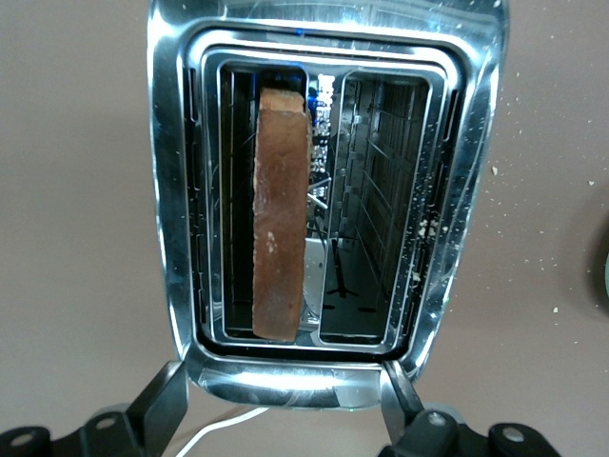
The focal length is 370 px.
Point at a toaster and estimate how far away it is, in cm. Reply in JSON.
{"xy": [396, 75], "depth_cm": 15.4}
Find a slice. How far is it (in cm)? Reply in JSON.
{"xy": [284, 123], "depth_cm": 13.3}
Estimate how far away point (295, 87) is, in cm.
15.8
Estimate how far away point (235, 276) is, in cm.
19.4
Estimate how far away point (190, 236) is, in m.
0.178
